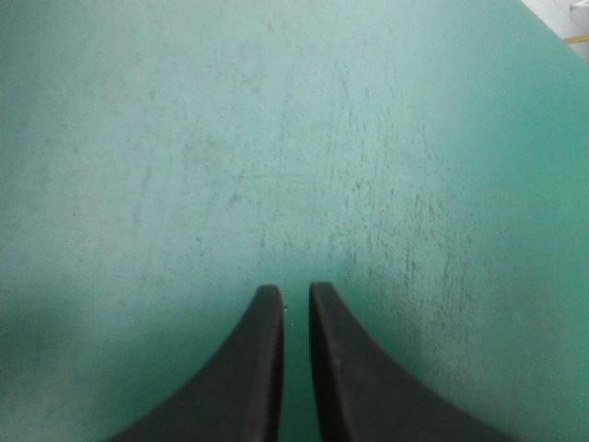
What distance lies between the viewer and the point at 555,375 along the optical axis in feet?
1.603

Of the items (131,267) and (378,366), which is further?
(131,267)

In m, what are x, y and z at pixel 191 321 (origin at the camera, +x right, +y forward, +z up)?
(-0.056, 0.259, -0.070)

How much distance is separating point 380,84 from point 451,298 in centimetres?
20.0

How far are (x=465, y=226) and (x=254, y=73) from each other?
253 mm

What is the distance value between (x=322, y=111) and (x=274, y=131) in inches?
2.07

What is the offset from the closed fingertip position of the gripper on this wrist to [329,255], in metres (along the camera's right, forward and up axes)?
(0.026, 0.210, -0.010)

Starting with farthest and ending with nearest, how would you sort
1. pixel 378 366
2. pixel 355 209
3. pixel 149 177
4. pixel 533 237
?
pixel 533 237
pixel 355 209
pixel 149 177
pixel 378 366

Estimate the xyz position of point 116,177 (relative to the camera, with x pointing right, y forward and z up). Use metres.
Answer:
(-0.095, 0.249, 0.011)

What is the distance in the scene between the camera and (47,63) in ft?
0.785

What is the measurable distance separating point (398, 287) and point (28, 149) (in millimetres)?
274

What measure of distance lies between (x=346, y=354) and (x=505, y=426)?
425 millimetres

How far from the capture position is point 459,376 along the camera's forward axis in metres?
0.392

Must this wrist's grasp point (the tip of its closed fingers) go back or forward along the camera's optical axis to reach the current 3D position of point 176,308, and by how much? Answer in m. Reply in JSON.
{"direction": "forward", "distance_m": 0.135}

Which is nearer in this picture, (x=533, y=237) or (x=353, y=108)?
(x=353, y=108)

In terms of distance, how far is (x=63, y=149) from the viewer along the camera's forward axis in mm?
236

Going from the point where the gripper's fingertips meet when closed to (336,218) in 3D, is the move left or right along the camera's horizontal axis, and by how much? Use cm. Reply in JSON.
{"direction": "right", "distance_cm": 3.3}

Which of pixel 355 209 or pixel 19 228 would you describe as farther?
pixel 355 209

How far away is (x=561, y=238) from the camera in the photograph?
55.5 cm

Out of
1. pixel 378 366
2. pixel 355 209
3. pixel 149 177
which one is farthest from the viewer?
pixel 355 209

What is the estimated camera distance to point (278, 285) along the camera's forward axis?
299mm

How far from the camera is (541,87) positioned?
60.0 centimetres

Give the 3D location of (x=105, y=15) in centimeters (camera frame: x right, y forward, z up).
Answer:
(-10.6, 26.3, 10.5)

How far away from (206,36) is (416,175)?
21.8 cm

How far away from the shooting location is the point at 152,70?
0.899ft

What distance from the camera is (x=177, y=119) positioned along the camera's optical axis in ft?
0.911

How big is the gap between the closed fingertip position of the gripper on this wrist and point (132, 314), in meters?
0.150
